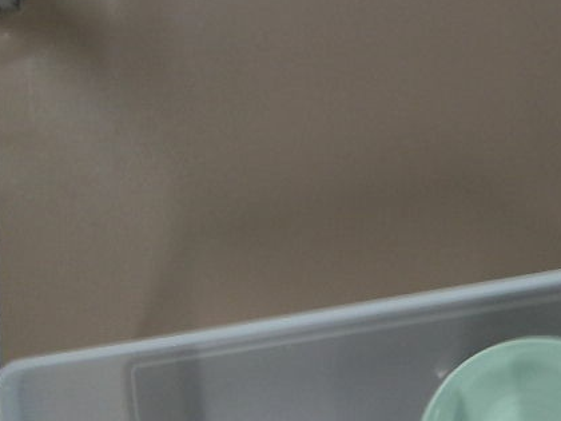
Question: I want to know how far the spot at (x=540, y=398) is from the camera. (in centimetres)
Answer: Maybe 30.2 cm.

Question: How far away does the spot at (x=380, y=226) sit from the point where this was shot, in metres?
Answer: It's about 0.331 m away.

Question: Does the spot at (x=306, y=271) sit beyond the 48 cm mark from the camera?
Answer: no

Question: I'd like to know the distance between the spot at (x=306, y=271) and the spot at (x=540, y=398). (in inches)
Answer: They're about 5.3 in apart.

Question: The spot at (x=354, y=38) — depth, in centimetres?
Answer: 34.5 cm, roughly.

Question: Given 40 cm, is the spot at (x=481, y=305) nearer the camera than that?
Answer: yes

